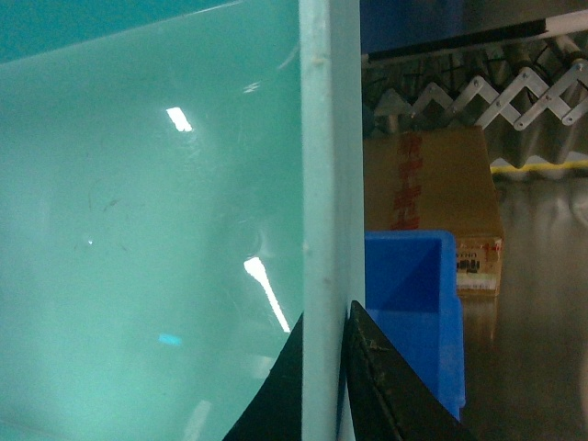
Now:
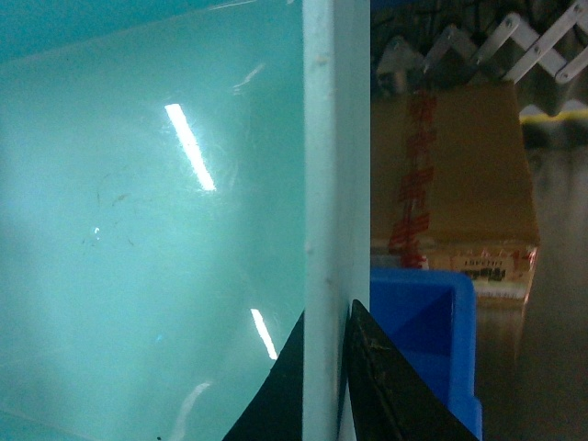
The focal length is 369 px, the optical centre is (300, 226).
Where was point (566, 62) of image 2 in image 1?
[521, 114]
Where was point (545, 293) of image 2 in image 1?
[513, 289]
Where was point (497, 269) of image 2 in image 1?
[473, 261]
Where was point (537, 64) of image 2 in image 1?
[500, 115]
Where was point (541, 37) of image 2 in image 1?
[500, 95]
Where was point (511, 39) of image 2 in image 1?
[478, 95]
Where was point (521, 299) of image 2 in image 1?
[493, 290]
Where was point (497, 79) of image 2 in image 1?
[469, 125]
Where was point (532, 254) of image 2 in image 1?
[498, 245]
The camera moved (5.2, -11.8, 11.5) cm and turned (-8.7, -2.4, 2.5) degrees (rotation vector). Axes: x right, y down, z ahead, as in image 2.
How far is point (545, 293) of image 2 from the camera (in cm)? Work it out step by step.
Same point in image 1: (513, 289)
Lens distortion: small
With the camera's turn undone = (513, 289) rotated by (8.7, 2.4, -2.5) degrees = (533, 223)
Parallax in y = 223 - 293 = -70 px
Pixels from centre = 223 - 226 = -3 px
Depth = (focal length · move down - pixels from centre · move ahead) / parallax = (369 · (-11.8) - (-3) · 11.5) / (-70) = (-4354.2 - (-34.5)) / (-70) = -4319.7 / (-70) = 61.7 cm
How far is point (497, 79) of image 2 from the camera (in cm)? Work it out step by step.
Same point in image 1: (469, 125)
Lens distortion: small
With the camera's turn undone = (469, 125) rotated by (8.7, 2.4, -2.5) degrees = (492, 50)
Parallax in y = 50 - 79 = -29 px
Pixels from centre = 50 - 226 = -176 px
Depth = (focal length · move down - pixels from centre · move ahead) / parallax = (369 · (-11.8) - (-176) · 11.5) / (-29) = (-4354.2 - (-2024)) / (-29) = -2330.2 / (-29) = 80.4 cm
